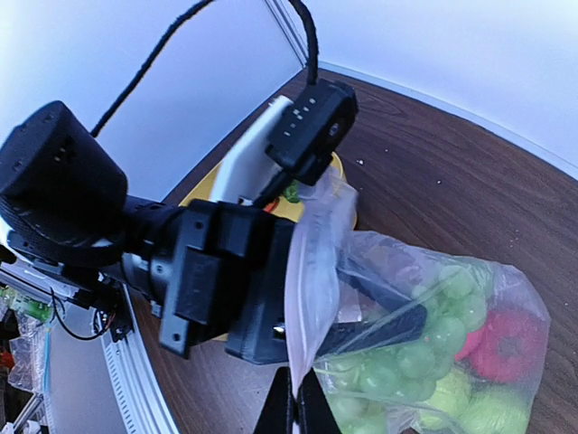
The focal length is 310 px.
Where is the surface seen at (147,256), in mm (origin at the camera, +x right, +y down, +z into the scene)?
(-75, 21, 145)

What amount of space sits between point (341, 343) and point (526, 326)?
272mm

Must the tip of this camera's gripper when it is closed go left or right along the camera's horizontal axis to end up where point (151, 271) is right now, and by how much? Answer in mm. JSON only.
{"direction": "left", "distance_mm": 74}

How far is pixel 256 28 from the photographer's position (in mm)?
676

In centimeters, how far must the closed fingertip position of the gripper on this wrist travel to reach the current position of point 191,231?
6.6

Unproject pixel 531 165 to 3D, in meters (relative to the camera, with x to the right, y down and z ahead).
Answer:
(0.354, -0.073, 0.356)

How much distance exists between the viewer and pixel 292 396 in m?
0.078

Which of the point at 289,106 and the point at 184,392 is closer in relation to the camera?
the point at 289,106

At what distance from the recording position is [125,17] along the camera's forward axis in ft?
1.621

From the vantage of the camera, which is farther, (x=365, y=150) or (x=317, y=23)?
(x=317, y=23)

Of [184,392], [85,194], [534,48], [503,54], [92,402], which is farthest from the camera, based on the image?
[92,402]

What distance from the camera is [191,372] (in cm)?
43.7

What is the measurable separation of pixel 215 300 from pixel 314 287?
37 millimetres

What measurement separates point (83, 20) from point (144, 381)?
0.728m

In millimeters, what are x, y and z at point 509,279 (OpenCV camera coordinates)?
(256, 77, 295)

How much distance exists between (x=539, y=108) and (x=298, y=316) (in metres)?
0.463

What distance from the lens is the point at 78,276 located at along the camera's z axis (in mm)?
172

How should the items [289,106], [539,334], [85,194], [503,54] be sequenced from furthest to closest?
[503,54], [539,334], [289,106], [85,194]

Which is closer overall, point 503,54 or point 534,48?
point 534,48

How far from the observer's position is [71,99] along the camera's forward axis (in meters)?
0.513

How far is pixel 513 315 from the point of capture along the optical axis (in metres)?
0.265

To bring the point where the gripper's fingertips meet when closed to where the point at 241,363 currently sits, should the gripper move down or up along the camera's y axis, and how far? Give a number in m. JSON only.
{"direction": "down", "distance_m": 0.163}

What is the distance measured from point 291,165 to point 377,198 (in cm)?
33.7

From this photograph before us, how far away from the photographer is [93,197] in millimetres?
123

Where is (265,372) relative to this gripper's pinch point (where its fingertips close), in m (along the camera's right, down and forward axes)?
(-0.041, 0.165, 0.297)

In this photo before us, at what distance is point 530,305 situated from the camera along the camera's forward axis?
26.8cm

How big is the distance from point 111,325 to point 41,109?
602 millimetres
